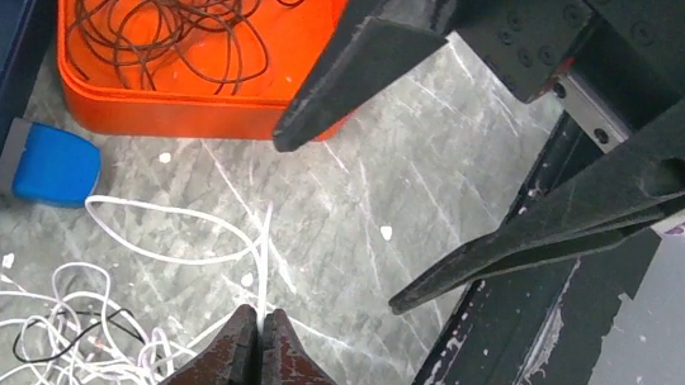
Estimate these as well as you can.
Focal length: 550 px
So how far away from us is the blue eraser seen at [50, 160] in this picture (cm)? 31.1 centimetres.
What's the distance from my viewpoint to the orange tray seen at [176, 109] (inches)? 12.4 inches.
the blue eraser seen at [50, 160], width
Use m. 0.052 metres.
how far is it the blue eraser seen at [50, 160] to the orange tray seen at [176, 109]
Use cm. 7.8 centimetres.
